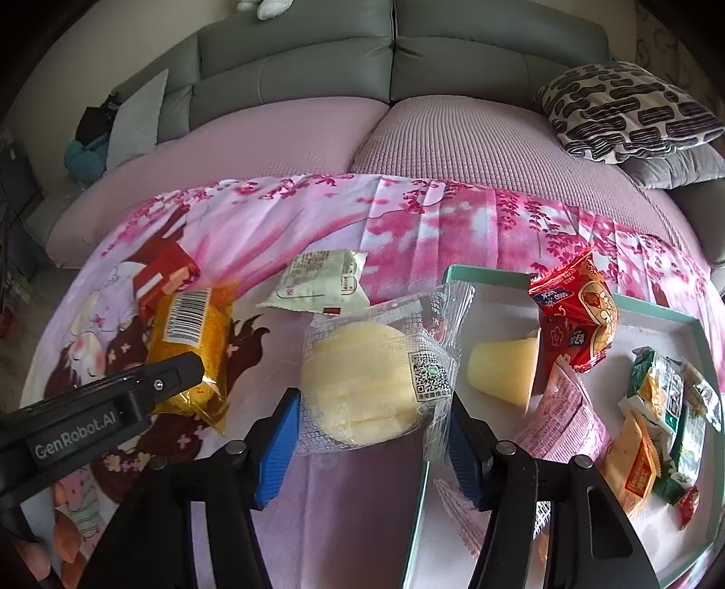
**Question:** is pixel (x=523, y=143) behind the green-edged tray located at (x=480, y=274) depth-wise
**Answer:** yes

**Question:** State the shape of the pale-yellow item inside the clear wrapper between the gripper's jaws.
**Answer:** It is roughly round.

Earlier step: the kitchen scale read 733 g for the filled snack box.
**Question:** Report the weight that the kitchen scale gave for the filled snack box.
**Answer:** The scale read 733 g.

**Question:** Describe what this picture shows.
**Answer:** A black gripper with blue pads reaches toward a wrapped pale-yellow snack on a pink floral cloth, with other packaged snacks around it and a sofa behind.

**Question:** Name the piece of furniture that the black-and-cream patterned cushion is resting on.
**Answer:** The sofa

